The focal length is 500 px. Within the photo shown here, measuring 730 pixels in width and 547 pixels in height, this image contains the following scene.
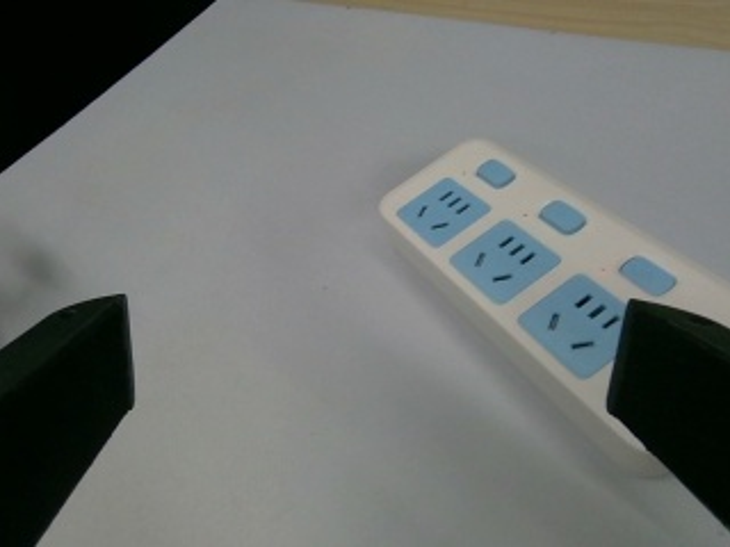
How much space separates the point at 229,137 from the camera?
0.392 metres

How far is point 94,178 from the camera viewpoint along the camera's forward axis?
16.39 inches

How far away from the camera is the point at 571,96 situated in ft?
1.013

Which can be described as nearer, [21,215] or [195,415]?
[195,415]

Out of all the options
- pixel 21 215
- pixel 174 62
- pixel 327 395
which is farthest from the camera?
pixel 174 62

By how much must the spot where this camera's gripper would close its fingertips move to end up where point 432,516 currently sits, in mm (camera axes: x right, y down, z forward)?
(28, 88, 82)

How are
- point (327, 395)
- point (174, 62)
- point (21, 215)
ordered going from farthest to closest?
point (174, 62), point (21, 215), point (327, 395)

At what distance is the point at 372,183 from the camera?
312mm

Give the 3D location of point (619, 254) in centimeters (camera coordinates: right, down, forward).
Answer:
(10.1, -0.8, 20.8)

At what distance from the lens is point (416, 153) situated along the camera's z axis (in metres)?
0.317

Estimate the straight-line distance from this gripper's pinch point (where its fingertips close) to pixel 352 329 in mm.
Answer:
143

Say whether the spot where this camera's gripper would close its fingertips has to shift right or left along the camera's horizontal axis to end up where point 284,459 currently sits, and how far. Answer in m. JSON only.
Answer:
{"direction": "left", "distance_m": 0.035}

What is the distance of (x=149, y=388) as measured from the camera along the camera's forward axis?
0.879 ft

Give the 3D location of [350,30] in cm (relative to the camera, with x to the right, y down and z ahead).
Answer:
(-1.4, -21.3, 43.3)

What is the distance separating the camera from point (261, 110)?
40.0 cm

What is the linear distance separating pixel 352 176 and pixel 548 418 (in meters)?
0.187

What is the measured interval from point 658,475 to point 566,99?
217 millimetres

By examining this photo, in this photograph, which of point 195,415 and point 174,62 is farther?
point 174,62

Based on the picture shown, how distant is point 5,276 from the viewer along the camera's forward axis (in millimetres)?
369

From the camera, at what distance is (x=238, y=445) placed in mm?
234

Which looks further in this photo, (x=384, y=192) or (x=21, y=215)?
(x=21, y=215)

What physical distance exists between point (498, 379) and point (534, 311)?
36 millimetres

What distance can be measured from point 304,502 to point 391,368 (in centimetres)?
7.1

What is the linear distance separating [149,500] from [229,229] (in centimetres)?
17.1

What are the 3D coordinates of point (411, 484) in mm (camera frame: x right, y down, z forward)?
(18, 86, 204)

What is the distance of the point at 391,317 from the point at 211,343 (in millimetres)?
104

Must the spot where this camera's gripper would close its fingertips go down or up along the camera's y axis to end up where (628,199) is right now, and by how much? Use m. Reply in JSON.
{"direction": "up", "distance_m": 0.043}
